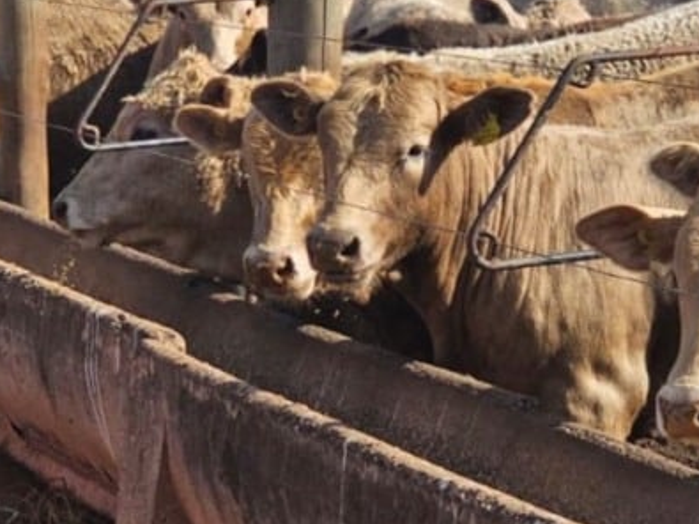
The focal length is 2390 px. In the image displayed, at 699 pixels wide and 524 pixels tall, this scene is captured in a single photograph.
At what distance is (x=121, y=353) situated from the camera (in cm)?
655

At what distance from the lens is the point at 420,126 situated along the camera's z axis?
7.39m

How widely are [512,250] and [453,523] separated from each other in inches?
107

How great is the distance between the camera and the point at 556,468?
233 inches

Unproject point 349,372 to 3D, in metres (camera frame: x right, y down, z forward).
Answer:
(0.00, 0.32, 7.00)

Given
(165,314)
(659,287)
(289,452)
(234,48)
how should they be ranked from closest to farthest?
(289,452), (659,287), (165,314), (234,48)

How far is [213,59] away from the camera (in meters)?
11.3

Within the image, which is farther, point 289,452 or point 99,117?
point 99,117

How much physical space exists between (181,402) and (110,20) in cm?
643

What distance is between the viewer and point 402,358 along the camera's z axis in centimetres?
682

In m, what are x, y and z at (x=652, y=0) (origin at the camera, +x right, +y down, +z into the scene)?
(2.20, -1.90, 17.32)

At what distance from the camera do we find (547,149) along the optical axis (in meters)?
7.71

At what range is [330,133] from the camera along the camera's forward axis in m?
7.41

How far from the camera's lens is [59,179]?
11669 mm

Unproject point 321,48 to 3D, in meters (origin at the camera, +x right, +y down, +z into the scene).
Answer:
(-0.10, -0.73, 8.21)

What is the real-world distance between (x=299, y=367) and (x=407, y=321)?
2.96 feet

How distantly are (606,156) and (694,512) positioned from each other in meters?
2.50

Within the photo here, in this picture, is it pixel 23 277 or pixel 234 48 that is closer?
pixel 23 277

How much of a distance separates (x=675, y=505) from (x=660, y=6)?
12043 mm

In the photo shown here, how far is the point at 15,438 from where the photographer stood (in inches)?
304

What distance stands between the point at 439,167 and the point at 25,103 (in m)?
3.27

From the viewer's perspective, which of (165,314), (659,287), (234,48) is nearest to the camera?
(659,287)
